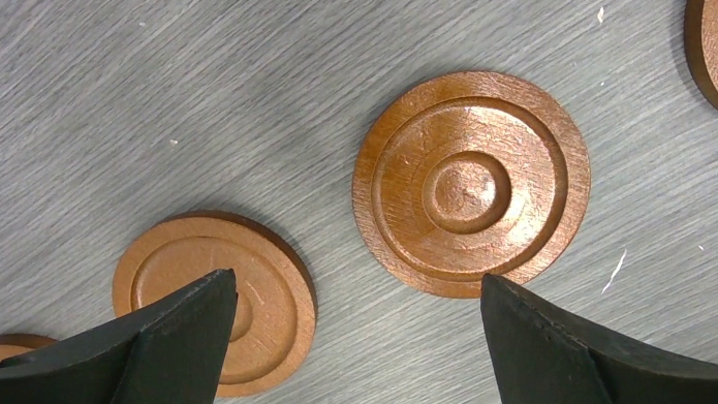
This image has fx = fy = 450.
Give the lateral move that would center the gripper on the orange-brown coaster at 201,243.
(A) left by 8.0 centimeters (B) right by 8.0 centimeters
A
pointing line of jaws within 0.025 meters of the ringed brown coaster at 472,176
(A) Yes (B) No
B
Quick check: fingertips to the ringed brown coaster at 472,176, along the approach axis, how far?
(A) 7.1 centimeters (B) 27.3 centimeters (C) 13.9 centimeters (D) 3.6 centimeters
A
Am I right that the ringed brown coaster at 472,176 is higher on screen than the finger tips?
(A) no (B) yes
B
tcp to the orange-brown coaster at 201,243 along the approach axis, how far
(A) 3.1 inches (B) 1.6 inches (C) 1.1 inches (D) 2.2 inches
D
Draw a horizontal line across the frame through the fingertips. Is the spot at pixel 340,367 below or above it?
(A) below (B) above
A
